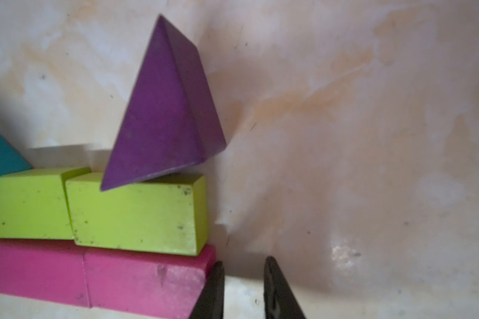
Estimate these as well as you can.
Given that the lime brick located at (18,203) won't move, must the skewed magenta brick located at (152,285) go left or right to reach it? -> Left
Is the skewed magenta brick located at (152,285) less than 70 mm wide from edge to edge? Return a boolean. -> True
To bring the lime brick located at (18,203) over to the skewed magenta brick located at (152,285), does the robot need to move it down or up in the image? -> Down
